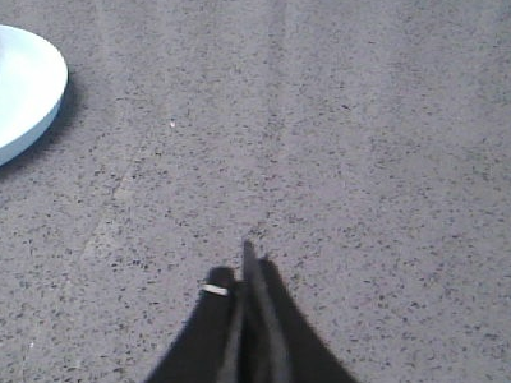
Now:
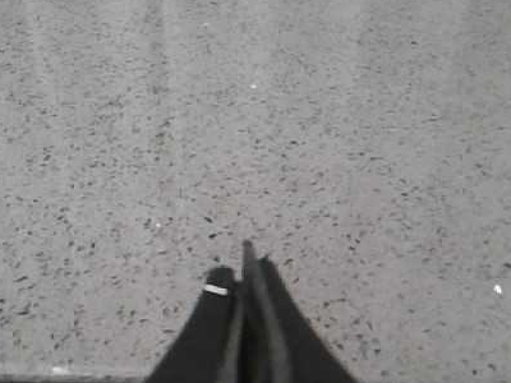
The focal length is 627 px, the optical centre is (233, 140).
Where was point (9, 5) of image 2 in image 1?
[163, 94]
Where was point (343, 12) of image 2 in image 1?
[470, 131]
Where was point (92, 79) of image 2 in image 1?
[236, 199]
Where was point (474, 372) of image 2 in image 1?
out of view
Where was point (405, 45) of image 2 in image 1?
out of view
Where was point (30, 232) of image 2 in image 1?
hidden
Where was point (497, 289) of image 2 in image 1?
out of view
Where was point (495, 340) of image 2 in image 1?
out of view
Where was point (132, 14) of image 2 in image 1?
[270, 116]
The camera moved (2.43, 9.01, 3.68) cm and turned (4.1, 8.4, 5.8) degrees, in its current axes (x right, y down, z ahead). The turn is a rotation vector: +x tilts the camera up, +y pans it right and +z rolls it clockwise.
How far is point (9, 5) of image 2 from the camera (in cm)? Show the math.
Match in image 1: (163, 94)
Lens distortion: small
Without the rotation = (163, 94) rotated by (-4.1, -8.4, -5.8) degrees = (66, 151)
Parallax in y = 151 - 5 = 146 px
Pixels from centre = 151 - 140 = 11 px
Depth = (focal length × move down - pixels from centre × move ahead) / parallax = (627 × 9.01 - 11 × 3.68) / 146 = (5649.27 - 40.48) / 146 = 5608.79 / 146 = 38.4 cm
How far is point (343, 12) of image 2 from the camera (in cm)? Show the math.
Match in image 1: (470, 131)
Lens distortion: small
Without the rotation = (470, 131) rotated by (-4.1, -8.4, -5.8) degrees = (370, 157)
Parallax in y = 157 - 12 = 145 px
Pixels from centre = 157 - 140 = 17 px
Depth = (focal length × move down - pixels from centre × move ahead) / parallax = (627 × 9.01 - 17 × 3.68) / 145 = (5649.27 - 62.56) / 145 = 5586.71 / 145 = 38.5 cm
